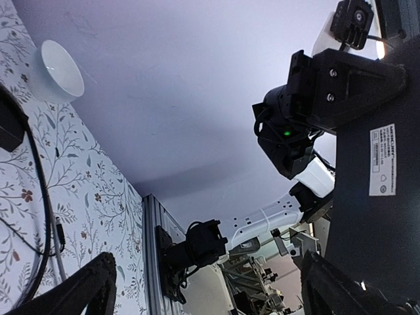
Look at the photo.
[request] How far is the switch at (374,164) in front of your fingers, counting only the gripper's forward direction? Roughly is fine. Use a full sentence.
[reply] Looking down the gripper's axis, the fingertips are behind the switch at (374,164) by 0.04 m.
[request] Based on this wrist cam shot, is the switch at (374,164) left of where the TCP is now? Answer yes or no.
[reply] No.
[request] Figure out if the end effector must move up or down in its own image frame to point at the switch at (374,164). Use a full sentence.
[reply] Aiming the end effector at the switch at (374,164) requires, in the camera image, a move up.
